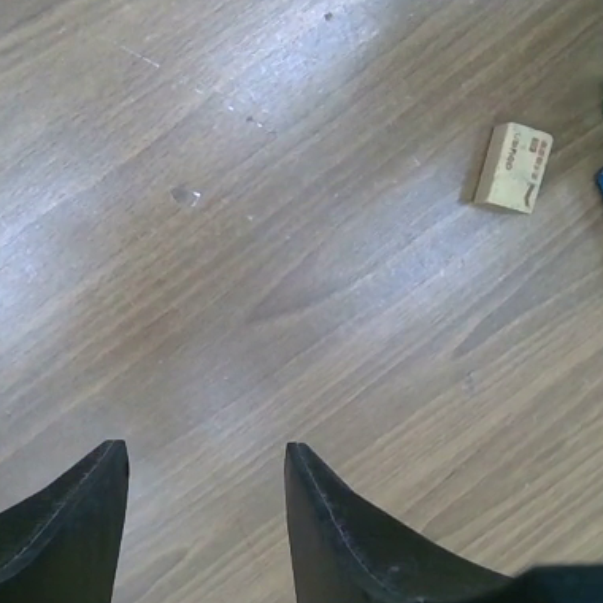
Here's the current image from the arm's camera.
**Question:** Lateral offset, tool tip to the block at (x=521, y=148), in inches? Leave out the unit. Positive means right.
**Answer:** +4.9

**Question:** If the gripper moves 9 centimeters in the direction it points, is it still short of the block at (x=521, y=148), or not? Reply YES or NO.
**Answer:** YES

